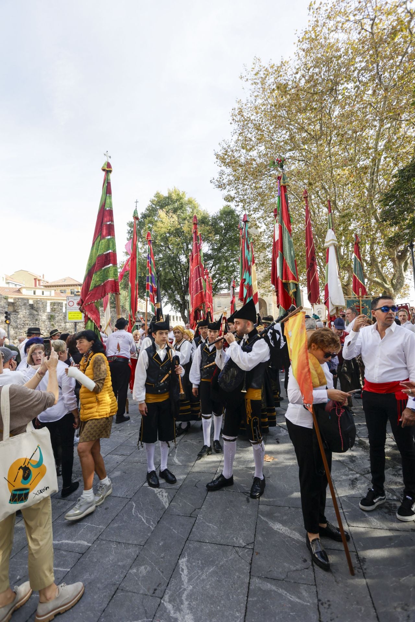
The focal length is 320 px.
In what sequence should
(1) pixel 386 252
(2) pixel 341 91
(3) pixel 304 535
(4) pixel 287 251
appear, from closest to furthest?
1. (3) pixel 304 535
2. (4) pixel 287 251
3. (2) pixel 341 91
4. (1) pixel 386 252

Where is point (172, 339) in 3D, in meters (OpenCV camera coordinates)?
(-0.87, 0.71, 8.02)

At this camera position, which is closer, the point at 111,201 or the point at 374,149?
the point at 111,201

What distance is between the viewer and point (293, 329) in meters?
2.90

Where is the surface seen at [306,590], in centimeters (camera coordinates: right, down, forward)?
(73, 206, 237)

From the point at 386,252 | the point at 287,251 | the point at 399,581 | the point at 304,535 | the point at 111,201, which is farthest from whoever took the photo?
the point at 386,252

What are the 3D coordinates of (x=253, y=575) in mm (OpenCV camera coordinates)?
(357, 2073, 2521)

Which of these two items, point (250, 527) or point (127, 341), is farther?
point (127, 341)

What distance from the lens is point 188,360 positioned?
617 centimetres

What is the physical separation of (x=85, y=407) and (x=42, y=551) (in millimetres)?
1528

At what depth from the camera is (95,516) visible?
343 cm

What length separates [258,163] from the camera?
17062 millimetres

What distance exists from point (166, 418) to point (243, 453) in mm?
1553

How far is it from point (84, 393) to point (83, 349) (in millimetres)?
510

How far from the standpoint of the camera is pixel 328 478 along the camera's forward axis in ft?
8.25

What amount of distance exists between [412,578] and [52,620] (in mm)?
2616

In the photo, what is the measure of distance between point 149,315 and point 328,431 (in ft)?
104

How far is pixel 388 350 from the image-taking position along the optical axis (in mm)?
3367

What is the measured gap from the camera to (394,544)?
280 cm

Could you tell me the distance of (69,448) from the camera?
409 cm

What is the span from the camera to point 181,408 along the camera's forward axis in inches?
241

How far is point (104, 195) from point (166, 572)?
499 cm

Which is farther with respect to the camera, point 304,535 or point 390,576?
point 304,535
